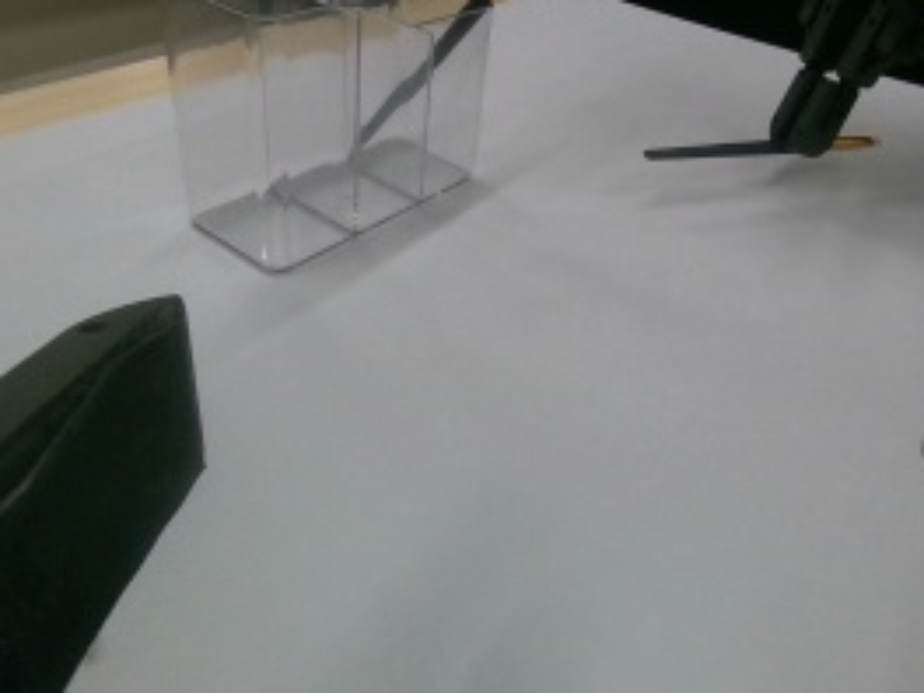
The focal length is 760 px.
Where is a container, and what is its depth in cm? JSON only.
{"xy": [271, 117], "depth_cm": 26.1}
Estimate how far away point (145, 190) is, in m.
0.339
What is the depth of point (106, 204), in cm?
32.5
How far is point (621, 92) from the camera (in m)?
0.494
